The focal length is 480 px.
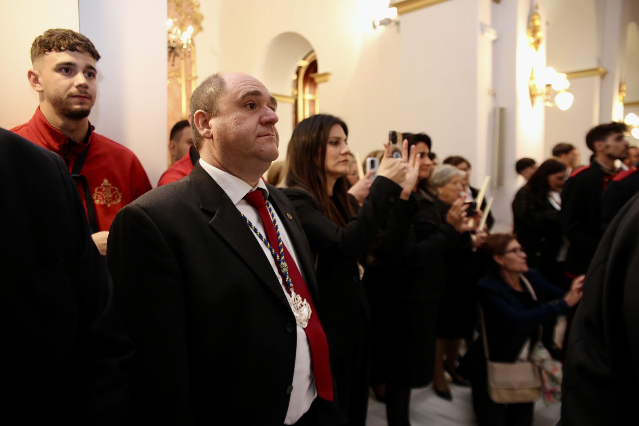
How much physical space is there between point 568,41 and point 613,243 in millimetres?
10287

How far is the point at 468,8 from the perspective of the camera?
586 cm

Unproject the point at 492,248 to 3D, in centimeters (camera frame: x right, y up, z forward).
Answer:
(106, -21, 292)

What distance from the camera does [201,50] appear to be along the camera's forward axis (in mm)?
8562

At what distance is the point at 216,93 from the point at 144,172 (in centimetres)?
79

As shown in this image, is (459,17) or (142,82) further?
(459,17)

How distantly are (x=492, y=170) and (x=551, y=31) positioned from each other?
502cm

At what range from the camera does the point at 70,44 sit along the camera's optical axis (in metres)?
1.71

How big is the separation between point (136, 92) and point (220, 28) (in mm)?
7396

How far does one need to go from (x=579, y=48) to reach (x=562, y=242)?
7.10 m

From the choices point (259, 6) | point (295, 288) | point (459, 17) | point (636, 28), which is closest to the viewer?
point (295, 288)

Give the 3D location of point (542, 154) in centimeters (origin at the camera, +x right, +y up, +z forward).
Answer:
(342, 90, 735)

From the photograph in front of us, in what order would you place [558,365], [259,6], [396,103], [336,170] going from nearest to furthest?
[336,170] < [558,365] < [396,103] < [259,6]

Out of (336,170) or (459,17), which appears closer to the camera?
(336,170)

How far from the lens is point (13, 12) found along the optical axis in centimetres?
185

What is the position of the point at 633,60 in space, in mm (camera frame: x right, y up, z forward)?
(8007, 3887, 12211)

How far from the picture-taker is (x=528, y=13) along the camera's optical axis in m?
6.49

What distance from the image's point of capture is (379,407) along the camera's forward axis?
11.2 ft

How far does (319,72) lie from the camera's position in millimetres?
7953

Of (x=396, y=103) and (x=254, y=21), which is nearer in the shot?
(x=396, y=103)

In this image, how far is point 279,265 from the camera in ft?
4.93

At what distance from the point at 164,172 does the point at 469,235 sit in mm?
2181

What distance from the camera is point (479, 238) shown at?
3.42 m
